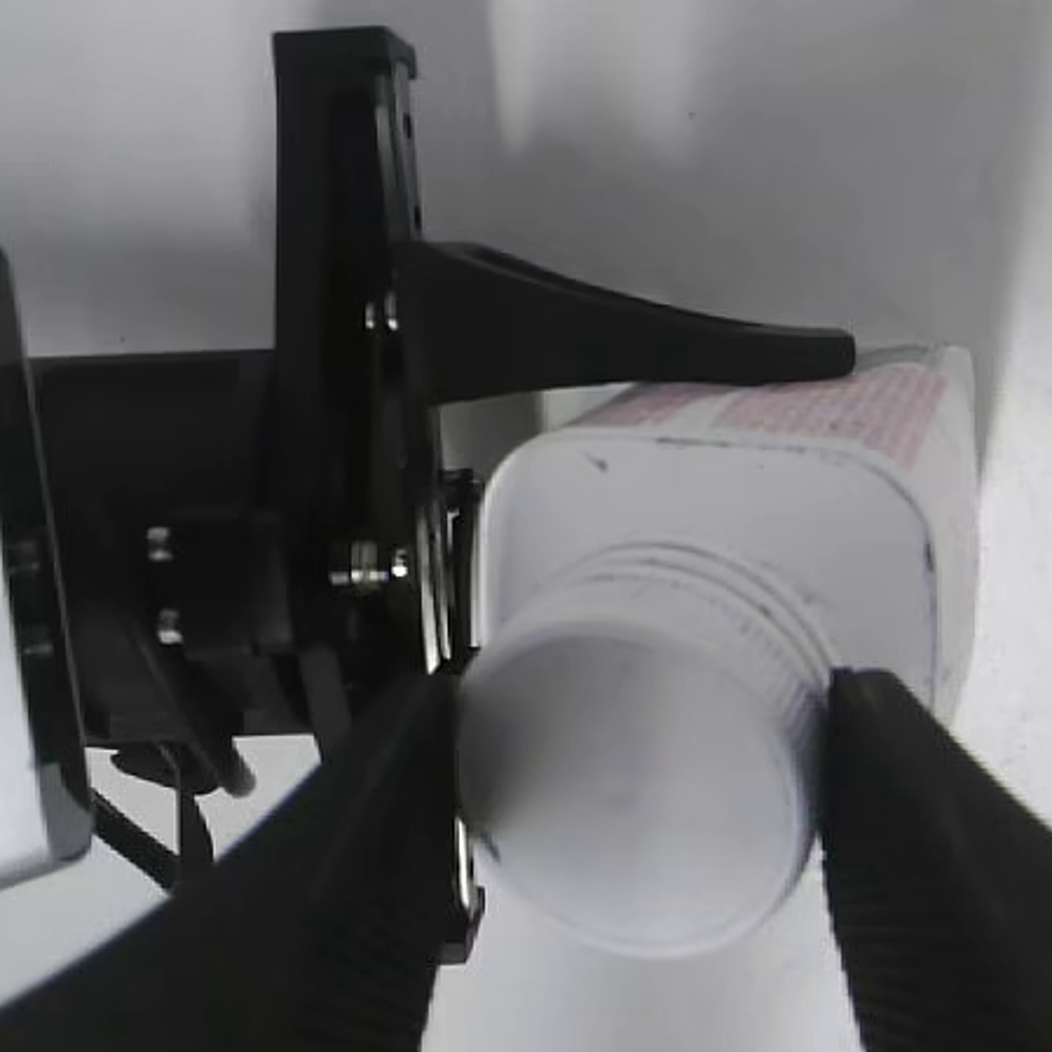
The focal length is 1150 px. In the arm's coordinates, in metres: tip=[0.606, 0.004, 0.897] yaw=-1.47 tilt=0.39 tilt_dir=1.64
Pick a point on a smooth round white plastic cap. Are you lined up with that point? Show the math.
Smooth round white plastic cap: pixel (633, 800)
Going straight down, the gripper lands at: (645, 760)
Error right in the picture ≈ 0.001 m
Error up in the picture ≈ -0.002 m
Picture right, in the arm's axes = (cos(yaw), sin(yaw)) = (cos(-1.47), sin(-1.47)) = (0.101, -0.995)
Picture up, in the arm's axes = (-sin(yaw), cos(yaw)) = (0.995, 0.101)
Move = error right · picture right + error up · picture up = 0.001 · (0.101, -0.995) + (-0.002) · (0.995, 0.101) = (-0.002, -0.001) m
Goal = tip + move = (0.606, 0.004) + (-0.002, -0.001) = (0.604, 0.003) m
Distance to move = √((-0.002)² + (-0.001)²) = 0.002 m
Lined up (within 0.02 m)? 0.002 < 0.02, so yes
